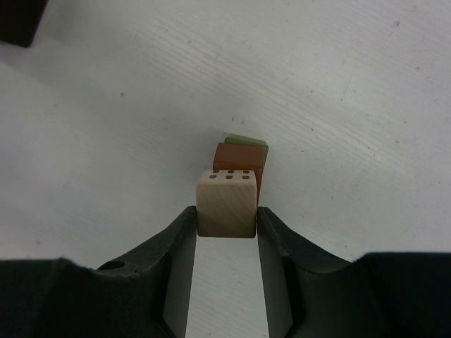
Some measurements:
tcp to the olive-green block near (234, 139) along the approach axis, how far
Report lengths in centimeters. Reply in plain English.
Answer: Ignoring sideways offset, the olive-green block near (234, 139) is ahead of the fingertips along the tool axis by 6.5 centimeters.
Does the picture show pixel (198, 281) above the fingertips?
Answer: No.
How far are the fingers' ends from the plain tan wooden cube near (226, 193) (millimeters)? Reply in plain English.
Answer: Measured at the fingertips, my distance to the plain tan wooden cube near (226, 193) is 17 millimeters.
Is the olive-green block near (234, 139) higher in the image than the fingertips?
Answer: Yes.
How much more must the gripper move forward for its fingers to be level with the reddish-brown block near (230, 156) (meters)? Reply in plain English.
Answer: Counting only the direction the gripper points, the reddish-brown block near (230, 156) is ahead of the jaw tips by 0.034 meters.
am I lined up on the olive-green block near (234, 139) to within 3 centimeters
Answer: Yes.
